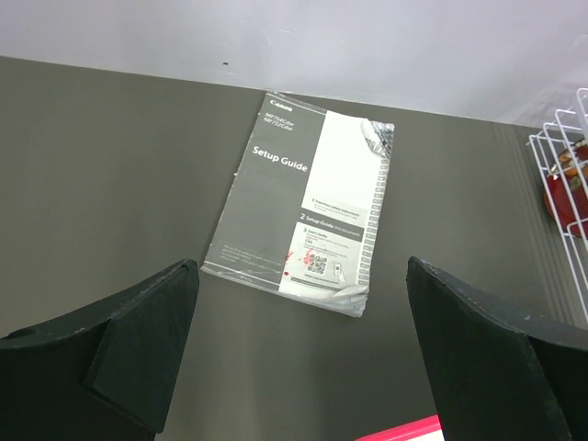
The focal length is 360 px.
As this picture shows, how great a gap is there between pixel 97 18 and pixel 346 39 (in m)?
0.27

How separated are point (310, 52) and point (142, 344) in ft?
1.38

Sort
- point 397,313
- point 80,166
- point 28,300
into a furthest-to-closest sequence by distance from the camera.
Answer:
point 397,313
point 80,166
point 28,300

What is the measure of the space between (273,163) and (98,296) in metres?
0.24

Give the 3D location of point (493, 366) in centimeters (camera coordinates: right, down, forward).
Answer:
(4.4, 3.3, 8.0)

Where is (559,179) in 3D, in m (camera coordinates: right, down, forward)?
(0.398, -0.063, 0.542)

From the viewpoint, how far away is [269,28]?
0.40 metres

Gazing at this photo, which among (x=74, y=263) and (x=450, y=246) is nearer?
(x=74, y=263)

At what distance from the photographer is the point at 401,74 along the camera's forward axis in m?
0.48

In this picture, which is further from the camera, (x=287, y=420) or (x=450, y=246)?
(x=450, y=246)

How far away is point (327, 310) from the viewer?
1.326 feet

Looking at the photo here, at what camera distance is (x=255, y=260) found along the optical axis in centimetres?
39.4

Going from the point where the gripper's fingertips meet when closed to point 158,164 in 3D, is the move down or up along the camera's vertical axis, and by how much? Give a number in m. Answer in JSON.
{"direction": "up", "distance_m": 0.083}

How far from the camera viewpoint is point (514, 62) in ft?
1.56

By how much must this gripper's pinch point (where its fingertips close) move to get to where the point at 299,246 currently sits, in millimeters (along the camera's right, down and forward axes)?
(1, 10, 263)

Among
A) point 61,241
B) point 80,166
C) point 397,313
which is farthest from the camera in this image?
point 397,313

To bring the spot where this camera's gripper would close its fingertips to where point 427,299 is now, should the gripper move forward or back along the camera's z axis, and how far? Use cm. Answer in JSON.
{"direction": "back", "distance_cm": 2.6}

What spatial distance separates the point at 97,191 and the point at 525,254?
564mm

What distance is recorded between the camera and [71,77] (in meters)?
0.42

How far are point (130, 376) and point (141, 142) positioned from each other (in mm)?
372

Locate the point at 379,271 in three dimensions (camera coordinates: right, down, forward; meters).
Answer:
(0.100, 0.062, 0.440)

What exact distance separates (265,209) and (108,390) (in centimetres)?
34.0

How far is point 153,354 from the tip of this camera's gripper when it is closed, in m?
0.07

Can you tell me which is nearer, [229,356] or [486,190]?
[229,356]

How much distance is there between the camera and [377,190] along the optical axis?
0.46 m

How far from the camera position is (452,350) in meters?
0.10

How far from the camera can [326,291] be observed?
39.6 centimetres
